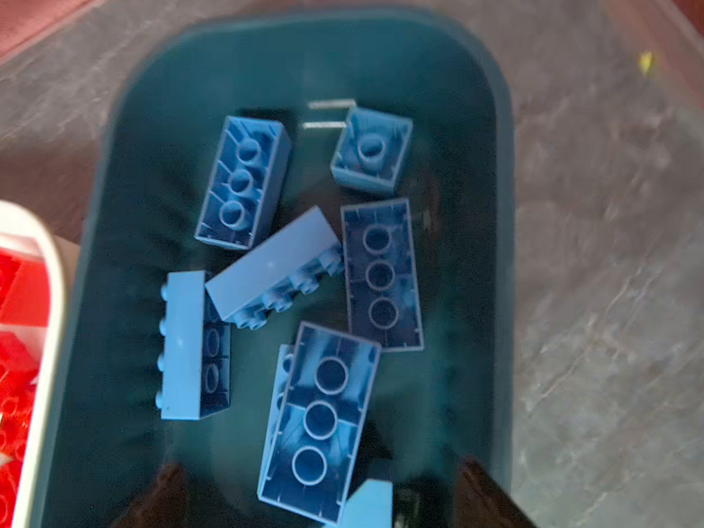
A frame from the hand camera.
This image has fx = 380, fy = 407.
Given the spot at x=620, y=372 and the spot at x=99, y=408, the farther one from the lens is the spot at x=620, y=372.
In this photo, of the spot at x=469, y=403 and the spot at x=371, y=293, the one closer to the camera is the spot at x=469, y=403.
Between the spot at x=511, y=175 and the spot at x=312, y=114, the one that lies farther from the camera is the spot at x=312, y=114.
The spot at x=159, y=219 lies at roughly 0.181m from the camera.
